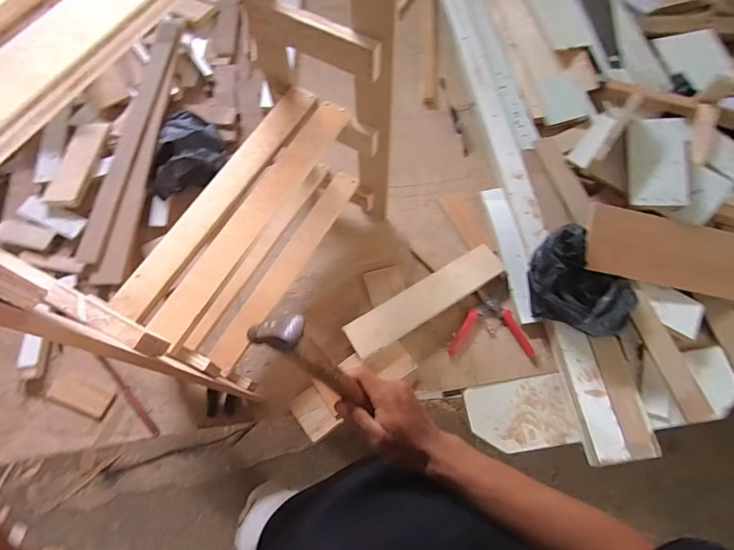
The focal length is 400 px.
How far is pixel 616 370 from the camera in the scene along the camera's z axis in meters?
0.71

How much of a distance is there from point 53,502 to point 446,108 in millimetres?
1681

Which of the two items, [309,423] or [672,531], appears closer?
[309,423]

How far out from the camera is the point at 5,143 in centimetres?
21.3

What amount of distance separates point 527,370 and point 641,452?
8.42 inches

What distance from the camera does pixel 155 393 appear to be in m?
0.72

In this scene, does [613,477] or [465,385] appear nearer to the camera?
[465,385]

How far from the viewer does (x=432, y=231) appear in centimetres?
84.5

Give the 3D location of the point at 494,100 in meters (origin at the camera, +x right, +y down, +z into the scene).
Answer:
(0.294, -0.403, 0.930)

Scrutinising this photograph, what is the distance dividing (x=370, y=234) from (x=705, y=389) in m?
0.68

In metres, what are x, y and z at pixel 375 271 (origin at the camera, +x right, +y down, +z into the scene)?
(0.018, -0.007, 0.808)

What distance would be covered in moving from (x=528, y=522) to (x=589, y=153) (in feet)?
2.18

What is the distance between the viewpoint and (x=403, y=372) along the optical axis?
28.45 inches

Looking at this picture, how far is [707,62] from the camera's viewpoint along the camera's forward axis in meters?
1.11

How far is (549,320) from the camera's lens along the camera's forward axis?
0.75m

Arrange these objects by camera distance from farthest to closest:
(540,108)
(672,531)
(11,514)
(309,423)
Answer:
1. (672,531)
2. (11,514)
3. (540,108)
4. (309,423)

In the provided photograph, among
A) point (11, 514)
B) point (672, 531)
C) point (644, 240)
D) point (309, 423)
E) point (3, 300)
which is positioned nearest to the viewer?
point (3, 300)

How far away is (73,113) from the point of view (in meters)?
0.94

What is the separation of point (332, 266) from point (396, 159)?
308mm

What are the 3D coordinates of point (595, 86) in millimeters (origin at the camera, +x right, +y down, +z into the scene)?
(537, -445, 948)

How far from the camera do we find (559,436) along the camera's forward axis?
701 millimetres

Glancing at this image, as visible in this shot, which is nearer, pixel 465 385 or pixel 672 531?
pixel 465 385

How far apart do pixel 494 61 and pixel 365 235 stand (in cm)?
55.1
